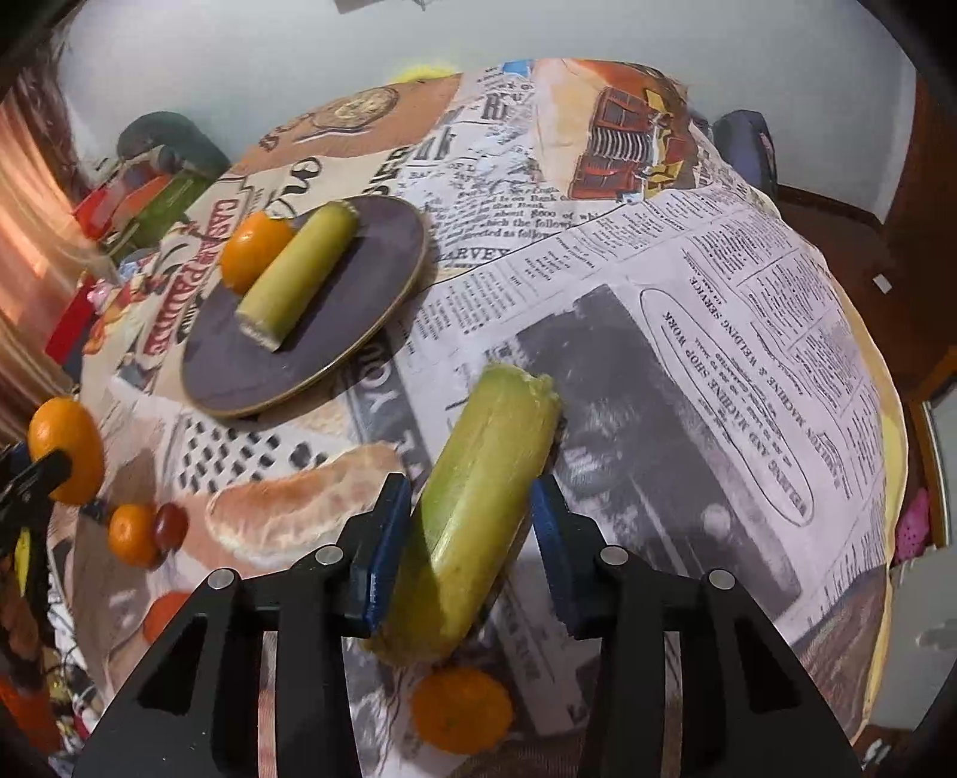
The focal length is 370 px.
**Question:** Hey, how wide's the long yellow-green stalk located at (473, 501)?
A) 16 mm
B) 8 mm
C) 31 mm
D) 61 mm
**Answer:** C

**Question:** In three-dimensional space, how far apart are the big orange located at (257, 241) and the long yellow-green stalk located at (473, 501)?
A) 905 mm
B) 218 mm
C) 444 mm
D) 1845 mm
**Answer:** B

**Question:** Compute the norm of the vector from the newspaper-print cloth located at (733, 430) to the dark purple plate located at (231, 376).
A) 273 mm
B) 58 mm
C) 126 mm
**Answer:** A

**Question:** Which of the newspaper-print cloth and the dark purple plate is at the greater distance from the camera?
A) the newspaper-print cloth
B) the dark purple plate
**Answer:** B

